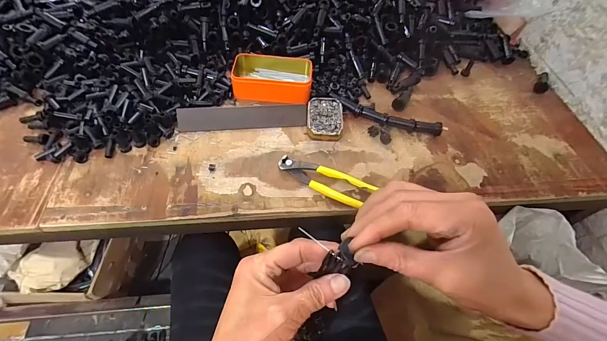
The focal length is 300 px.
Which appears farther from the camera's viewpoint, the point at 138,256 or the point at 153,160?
the point at 138,256

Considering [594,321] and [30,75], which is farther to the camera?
[30,75]

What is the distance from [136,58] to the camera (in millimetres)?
539

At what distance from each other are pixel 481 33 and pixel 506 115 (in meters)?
0.222

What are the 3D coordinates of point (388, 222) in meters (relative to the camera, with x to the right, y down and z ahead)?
(0.057, 0.035, 0.206)

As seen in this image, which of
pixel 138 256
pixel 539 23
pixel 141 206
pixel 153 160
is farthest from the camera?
pixel 138 256

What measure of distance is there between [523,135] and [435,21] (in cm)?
30.0

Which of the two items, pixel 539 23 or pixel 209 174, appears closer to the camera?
pixel 209 174

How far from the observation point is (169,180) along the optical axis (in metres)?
0.454

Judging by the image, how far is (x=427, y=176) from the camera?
0.486 meters

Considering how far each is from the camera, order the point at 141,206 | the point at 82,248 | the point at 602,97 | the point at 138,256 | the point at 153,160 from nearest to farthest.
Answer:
the point at 141,206
the point at 153,160
the point at 602,97
the point at 82,248
the point at 138,256

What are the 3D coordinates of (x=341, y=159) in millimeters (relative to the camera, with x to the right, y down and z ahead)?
(62, -18, 502)

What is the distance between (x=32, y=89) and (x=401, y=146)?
642 millimetres

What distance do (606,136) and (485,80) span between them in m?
0.218

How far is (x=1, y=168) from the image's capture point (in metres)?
0.440

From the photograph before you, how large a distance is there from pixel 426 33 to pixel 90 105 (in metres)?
0.644

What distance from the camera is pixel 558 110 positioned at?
0.580 meters

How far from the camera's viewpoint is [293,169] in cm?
47.4

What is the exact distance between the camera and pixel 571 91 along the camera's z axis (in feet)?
1.922

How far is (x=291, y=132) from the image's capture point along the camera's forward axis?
0.523m

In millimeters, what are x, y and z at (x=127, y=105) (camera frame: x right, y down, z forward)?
(-282, -104, 483)

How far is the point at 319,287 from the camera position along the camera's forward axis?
0.765 ft

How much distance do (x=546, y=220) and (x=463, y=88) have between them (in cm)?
28.2
